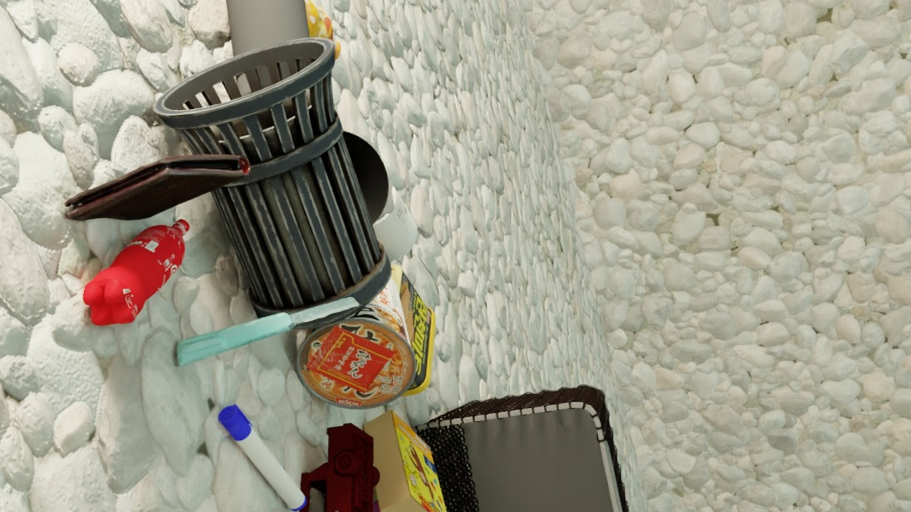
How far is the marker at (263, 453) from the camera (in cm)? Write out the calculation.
Edges: (223, 407), (301, 510)
Real size across the line of sight ≈ 11.9 cm
Size in the image = sqrt((301 - 223)^2 + (510 - 407)^2) = 129 px
Focal length ≈ 930 px
Depth = focal length * real size / size in the image = 930 * 11.9 / 129 = 85.8 cm
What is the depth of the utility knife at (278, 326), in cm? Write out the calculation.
Edges: (175, 356), (354, 298)
Real size across the line of sight ≈ 16.2 cm
Size in the image = sqrt((354 - 175)^2 + (356 - 298)^2) = 188 px
Depth = focal length * real size / size in the image = 930 * 16.2 / 188 = 80.1 cm
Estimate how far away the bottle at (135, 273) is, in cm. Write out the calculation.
Edges: (91, 321), (189, 224)
Real size across the line of sight ≈ 10.8 cm
Size in the image = sqrt((189 - 91)^2 + (321 - 224)^2) = 138 px
Depth = focal length * real size / size in the image = 930 * 10.8 / 138 = 72.8 cm
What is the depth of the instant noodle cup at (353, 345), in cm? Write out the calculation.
Edges: (299, 378), (403, 309)
Real size across the line of sight ≈ 13.3 cm
Size in the image = sqrt((403 - 299)^2 + (378 - 309)^2) = 125 px
Depth = focal length * real size / size in the image = 930 * 13.3 / 125 = 99.0 cm
